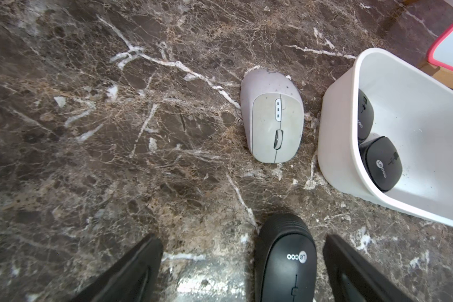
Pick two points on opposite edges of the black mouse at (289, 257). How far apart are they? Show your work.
Physical span ≈ 5.8 cm
Edges: (254, 257), (316, 257)
Span in the image = 316 − 254 = 62 px
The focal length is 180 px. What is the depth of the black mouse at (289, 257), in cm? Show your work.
Distance = focal length × physical span ÷ span in the image = 180 × 5.8 ÷ 62 = 16.8 cm
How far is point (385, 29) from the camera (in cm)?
33.6
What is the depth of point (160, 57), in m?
0.19
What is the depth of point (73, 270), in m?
0.14
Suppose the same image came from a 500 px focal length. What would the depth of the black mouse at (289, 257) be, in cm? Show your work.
Distance = focal length × physical span ÷ span in the image = 500 × 5.8 ÷ 62 = 46.8 cm
